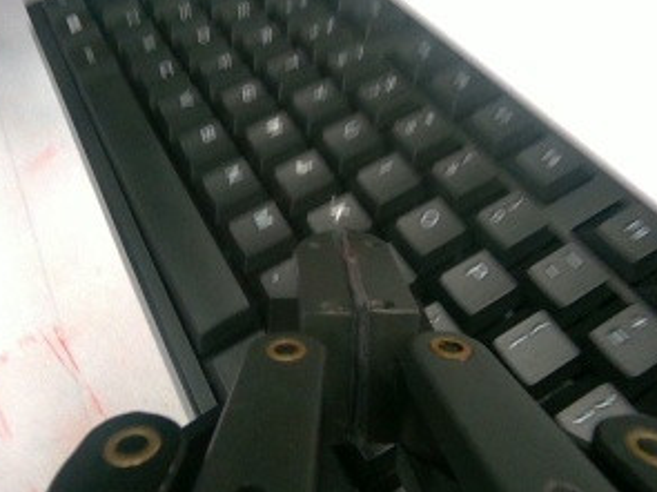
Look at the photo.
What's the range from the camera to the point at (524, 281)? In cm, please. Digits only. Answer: 12.1
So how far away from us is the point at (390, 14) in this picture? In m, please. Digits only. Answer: 0.178
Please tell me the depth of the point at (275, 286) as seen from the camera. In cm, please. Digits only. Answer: 11.8
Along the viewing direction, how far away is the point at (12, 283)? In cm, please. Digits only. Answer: 14.4
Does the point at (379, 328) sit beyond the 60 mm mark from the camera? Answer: Yep
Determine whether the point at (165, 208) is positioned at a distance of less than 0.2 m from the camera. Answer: Yep
